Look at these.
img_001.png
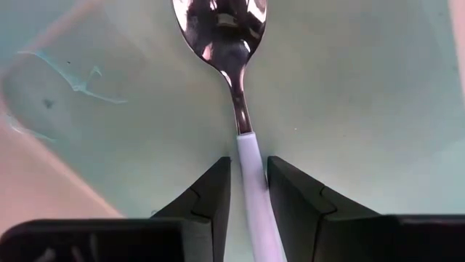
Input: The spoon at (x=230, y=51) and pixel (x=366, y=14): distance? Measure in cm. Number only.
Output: 4.8
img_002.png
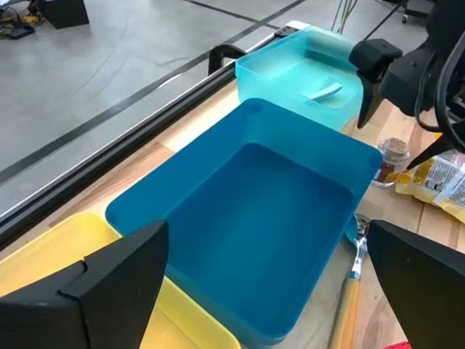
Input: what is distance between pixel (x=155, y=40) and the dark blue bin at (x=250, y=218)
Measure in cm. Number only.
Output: 281.9
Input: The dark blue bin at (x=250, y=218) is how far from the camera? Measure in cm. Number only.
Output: 36.3
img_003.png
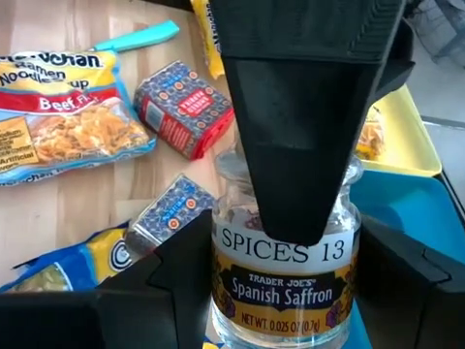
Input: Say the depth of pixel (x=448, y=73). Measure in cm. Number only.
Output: 280.8
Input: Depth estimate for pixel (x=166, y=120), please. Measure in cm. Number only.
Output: 29.9
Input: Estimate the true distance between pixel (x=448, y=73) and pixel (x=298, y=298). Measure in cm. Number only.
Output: 354.1
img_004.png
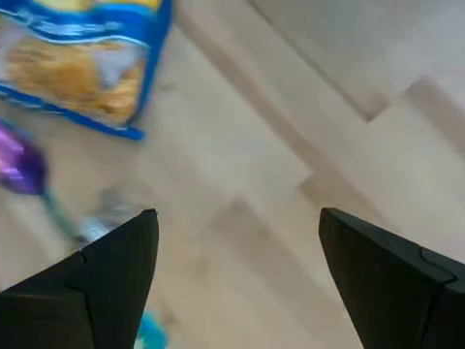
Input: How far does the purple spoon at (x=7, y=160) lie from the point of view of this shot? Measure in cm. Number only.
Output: 20.3
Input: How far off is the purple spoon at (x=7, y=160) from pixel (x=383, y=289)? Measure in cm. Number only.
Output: 22.8
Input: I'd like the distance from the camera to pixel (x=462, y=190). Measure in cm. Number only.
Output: 18.8
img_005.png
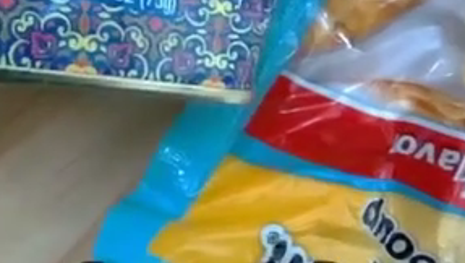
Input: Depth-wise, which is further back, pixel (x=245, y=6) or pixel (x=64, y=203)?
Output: pixel (x=64, y=203)
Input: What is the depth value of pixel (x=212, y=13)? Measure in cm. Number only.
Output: 8.7
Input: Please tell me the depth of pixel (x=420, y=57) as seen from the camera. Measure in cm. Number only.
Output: 11.4
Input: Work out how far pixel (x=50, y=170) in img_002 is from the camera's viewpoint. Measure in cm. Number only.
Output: 164.1
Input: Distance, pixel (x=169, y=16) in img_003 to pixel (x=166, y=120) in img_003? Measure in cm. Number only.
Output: 20.2
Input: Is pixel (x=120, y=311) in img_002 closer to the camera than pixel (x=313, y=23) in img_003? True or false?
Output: False.
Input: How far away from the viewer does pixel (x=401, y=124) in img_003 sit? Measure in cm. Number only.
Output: 43.9
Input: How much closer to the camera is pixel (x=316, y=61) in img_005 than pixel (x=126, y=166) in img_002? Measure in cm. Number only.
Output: 30.4
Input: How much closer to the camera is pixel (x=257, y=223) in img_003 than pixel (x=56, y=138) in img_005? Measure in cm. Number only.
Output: 5.3
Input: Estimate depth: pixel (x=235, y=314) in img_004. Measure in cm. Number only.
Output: 20.5
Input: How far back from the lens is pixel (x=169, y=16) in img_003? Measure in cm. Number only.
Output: 42.3
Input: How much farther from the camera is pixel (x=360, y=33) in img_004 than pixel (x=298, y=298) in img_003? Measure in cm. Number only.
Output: 12.4
